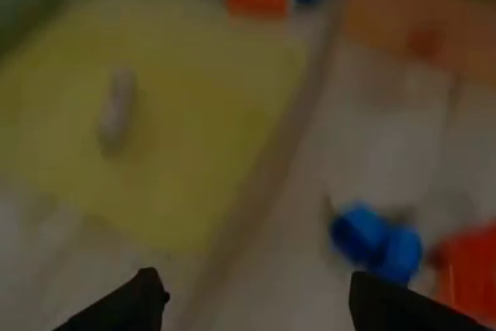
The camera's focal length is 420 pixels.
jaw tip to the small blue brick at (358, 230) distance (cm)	18.9
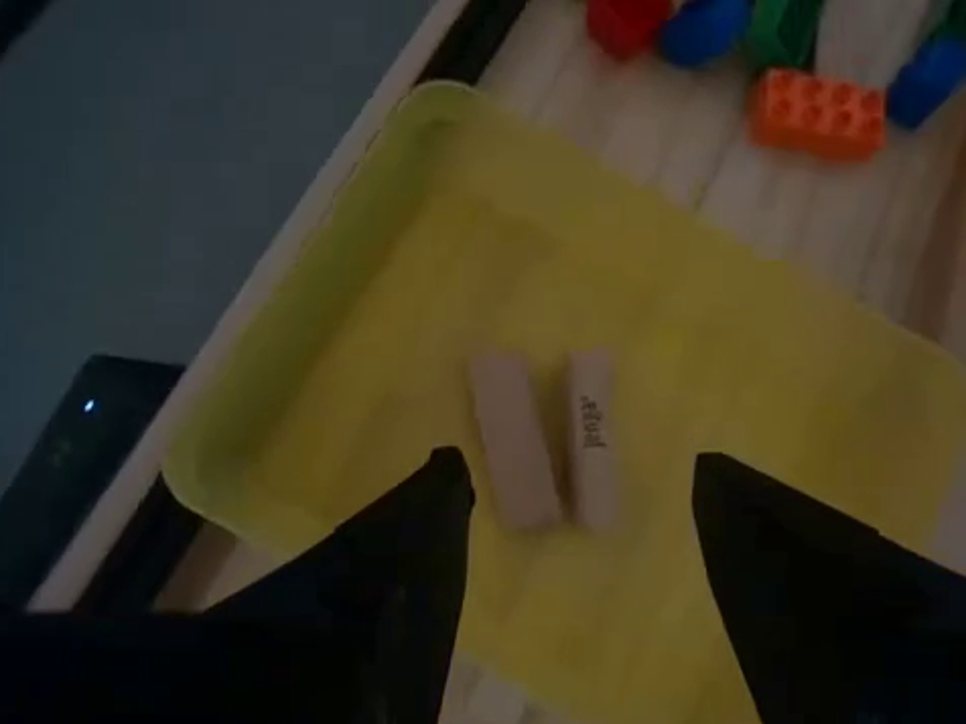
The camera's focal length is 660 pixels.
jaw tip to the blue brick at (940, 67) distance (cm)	35.1
